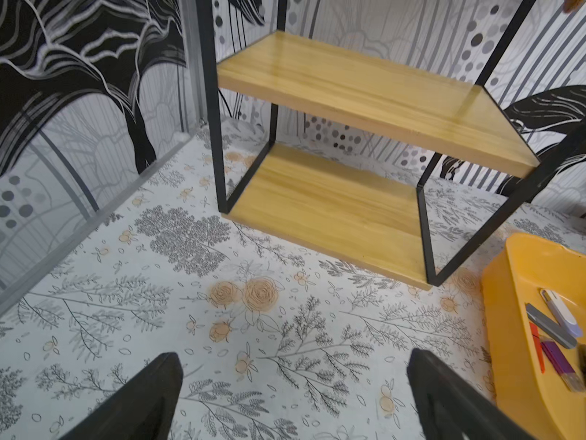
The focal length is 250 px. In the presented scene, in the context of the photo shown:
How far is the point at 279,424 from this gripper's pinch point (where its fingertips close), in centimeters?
15.5

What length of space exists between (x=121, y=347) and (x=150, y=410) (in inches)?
7.52

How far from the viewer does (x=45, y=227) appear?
0.307 m

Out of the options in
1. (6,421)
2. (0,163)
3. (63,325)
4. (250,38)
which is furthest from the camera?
(250,38)

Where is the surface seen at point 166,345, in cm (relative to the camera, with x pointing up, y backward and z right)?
(-10.9, -22.9, -11.8)

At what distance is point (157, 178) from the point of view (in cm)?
37.6

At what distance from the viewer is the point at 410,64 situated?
421 mm

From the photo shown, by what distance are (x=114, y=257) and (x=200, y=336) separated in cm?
13.8

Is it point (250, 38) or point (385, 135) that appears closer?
point (385, 135)

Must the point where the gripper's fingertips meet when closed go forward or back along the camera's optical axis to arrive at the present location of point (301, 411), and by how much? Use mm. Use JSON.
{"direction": "forward", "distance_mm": 118}

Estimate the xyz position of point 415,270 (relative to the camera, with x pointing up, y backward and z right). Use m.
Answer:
(-0.061, -0.325, 0.159)

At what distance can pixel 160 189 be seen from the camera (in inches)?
14.28

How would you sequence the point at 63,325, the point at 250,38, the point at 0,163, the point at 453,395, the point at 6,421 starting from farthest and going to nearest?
the point at 250,38 > the point at 0,163 > the point at 63,325 > the point at 6,421 > the point at 453,395

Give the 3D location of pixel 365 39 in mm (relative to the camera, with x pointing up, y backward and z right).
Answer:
(281, -416, 120)

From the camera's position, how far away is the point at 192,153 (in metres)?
0.431

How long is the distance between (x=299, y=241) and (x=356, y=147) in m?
0.282

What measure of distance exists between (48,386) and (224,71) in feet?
0.943

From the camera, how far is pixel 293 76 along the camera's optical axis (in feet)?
0.814

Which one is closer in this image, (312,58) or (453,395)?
(453,395)

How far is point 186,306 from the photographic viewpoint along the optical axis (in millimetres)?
255

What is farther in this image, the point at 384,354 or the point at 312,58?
the point at 312,58

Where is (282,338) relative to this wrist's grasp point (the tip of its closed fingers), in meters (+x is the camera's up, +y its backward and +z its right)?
(-0.062, -0.156, -0.010)

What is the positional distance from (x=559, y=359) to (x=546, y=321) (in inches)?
1.68

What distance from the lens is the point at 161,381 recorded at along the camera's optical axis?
3.22 inches

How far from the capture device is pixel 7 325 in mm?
220

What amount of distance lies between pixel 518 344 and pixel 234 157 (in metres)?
0.432

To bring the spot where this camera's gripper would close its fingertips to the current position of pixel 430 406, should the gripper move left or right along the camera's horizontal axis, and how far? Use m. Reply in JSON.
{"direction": "right", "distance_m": 0.046}
